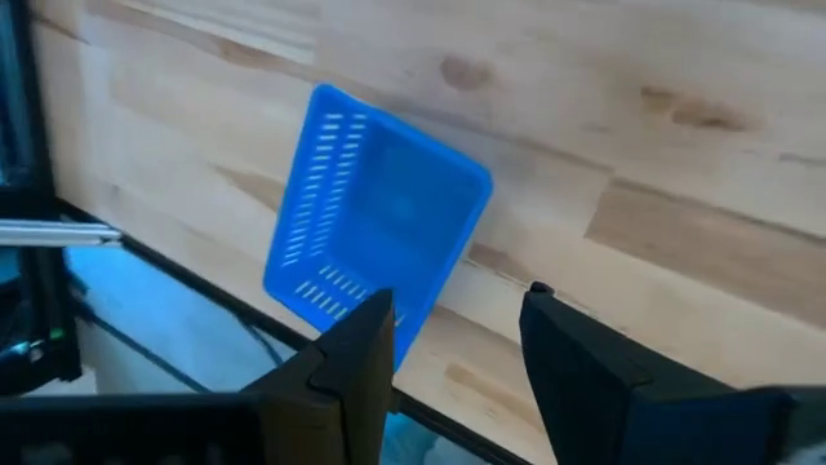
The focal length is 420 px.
What side-to-side motion aligns the claw with the blue basket near 389,194? Reply in plain English.

I'd say 33 mm left.

What's the along-axis gap between the gripper tips and the blue basket near 389,194? Reply in plain English.

190 mm ahead.

